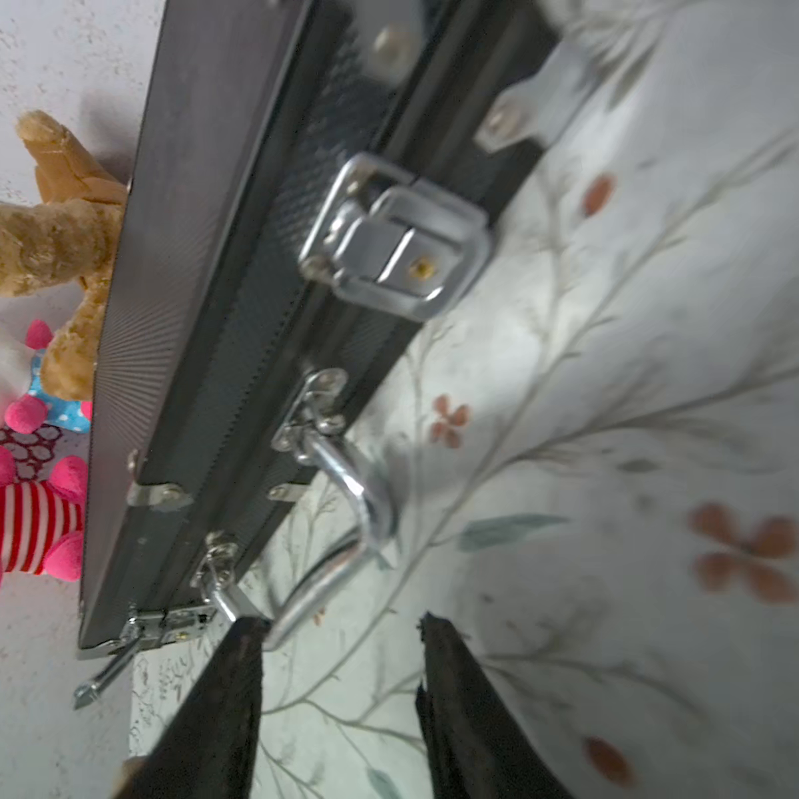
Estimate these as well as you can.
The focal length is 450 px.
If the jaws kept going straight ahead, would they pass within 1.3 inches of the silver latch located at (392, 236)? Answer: No
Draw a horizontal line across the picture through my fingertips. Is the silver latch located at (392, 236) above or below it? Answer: Above
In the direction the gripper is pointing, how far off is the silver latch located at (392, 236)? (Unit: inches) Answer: 1.4 inches
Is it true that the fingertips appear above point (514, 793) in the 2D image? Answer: Yes
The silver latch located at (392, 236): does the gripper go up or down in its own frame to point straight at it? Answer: Up
